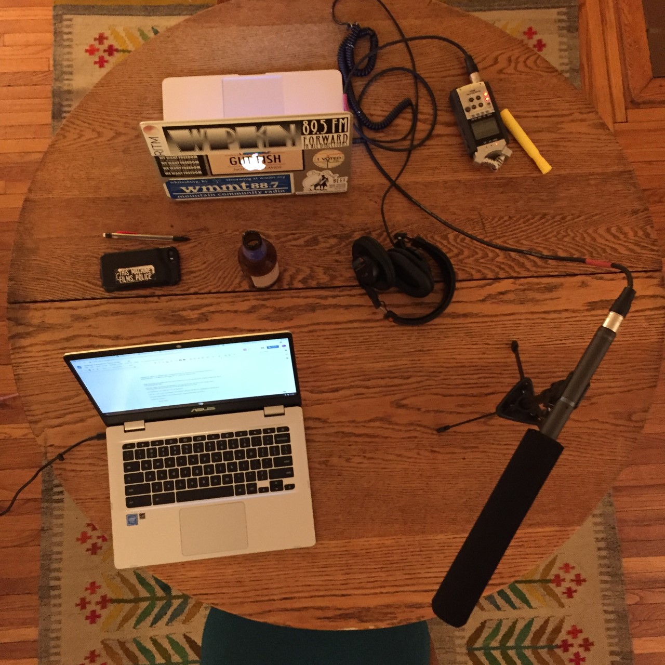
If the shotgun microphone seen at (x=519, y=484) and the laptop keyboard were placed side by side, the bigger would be the shotgun microphone.
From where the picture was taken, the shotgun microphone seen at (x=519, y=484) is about 1.00 metres away.
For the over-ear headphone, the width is 0.19 metres.
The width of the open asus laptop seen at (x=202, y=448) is 0.35 metres.
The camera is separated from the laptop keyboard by 1.34 metres.
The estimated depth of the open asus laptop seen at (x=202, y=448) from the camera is 1.34 metres.
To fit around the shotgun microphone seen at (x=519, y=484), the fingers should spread 0.05 metres.
